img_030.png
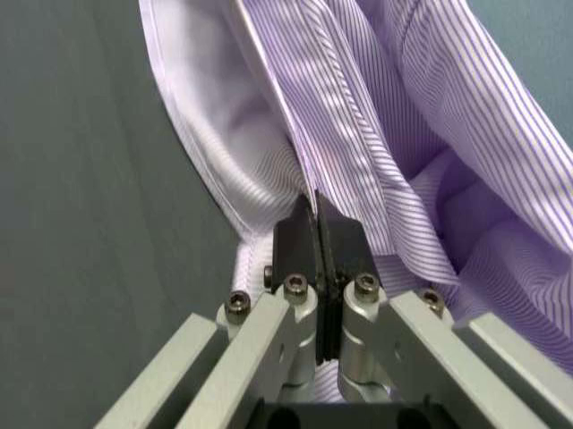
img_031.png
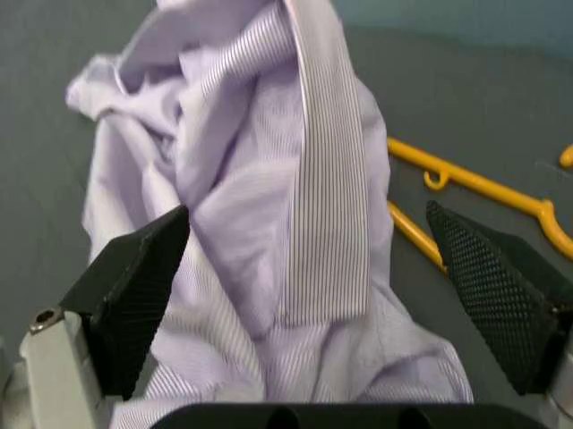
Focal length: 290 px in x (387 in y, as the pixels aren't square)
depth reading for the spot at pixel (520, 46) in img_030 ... 38 cm.
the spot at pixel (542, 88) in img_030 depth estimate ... 38 cm.
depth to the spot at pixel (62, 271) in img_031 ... 27 cm.
